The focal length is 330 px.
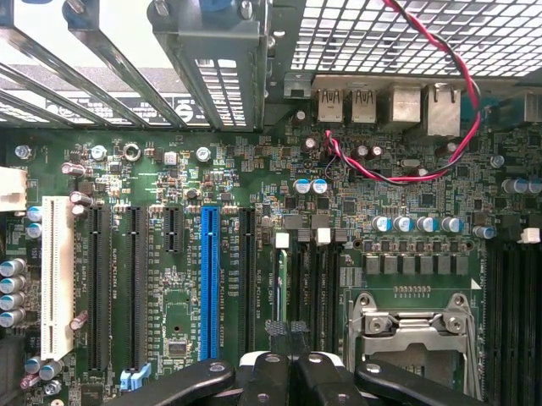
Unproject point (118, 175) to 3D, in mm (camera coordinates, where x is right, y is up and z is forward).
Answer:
(-86, 18, 190)

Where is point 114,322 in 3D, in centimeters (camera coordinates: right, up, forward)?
(-8.9, -6.6, 18.9)

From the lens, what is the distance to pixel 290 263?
0.191 meters

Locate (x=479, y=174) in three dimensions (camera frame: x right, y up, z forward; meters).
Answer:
(0.125, 0.019, 0.198)

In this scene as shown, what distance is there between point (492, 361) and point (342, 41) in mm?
199

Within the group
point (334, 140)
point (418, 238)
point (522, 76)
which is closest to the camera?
point (334, 140)

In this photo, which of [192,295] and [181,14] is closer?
[181,14]

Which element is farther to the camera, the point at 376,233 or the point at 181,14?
the point at 376,233

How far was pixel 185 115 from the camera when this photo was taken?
171 mm

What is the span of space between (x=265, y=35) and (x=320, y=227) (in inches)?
4.81

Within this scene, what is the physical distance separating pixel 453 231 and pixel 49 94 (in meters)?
0.210

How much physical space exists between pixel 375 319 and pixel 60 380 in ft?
0.602

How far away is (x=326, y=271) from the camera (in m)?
0.192

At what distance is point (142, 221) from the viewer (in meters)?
0.184

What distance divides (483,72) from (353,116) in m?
0.062

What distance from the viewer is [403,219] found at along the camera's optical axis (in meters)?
0.188

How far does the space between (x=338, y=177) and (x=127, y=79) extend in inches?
4.80

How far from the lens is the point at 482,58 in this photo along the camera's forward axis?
0.458 ft

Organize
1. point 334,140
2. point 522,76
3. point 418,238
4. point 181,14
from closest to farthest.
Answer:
1. point 181,14
2. point 334,140
3. point 522,76
4. point 418,238

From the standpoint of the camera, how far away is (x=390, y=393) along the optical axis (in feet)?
0.271

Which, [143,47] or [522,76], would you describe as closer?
[143,47]

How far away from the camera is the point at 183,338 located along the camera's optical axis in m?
0.191

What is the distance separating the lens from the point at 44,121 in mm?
174
